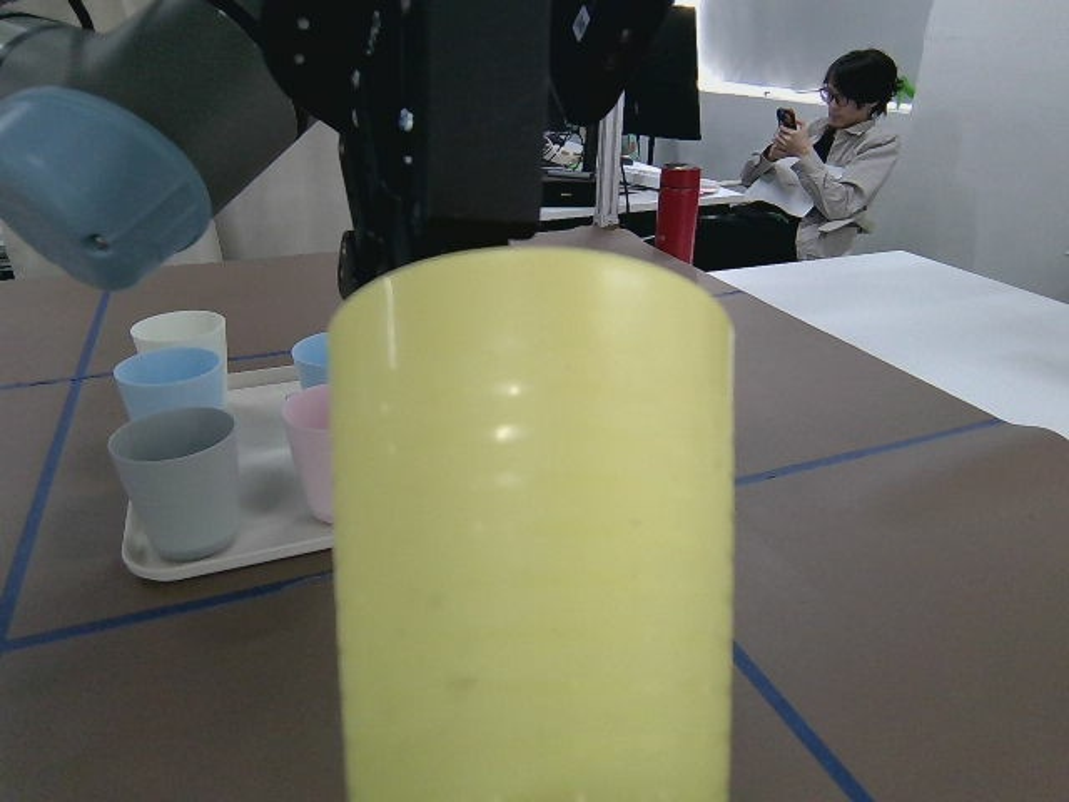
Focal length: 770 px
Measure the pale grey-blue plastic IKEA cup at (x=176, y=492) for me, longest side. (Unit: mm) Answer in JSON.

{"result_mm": 101}

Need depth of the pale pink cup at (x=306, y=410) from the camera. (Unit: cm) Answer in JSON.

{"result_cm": 54.8}

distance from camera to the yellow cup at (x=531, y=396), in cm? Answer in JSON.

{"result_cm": 12.6}

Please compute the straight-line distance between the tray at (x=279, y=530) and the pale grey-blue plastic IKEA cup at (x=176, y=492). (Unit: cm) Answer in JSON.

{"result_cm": 8.5}

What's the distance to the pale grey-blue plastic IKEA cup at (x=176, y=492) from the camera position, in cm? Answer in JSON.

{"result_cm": 48.0}

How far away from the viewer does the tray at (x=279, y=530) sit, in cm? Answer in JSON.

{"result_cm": 54.4}

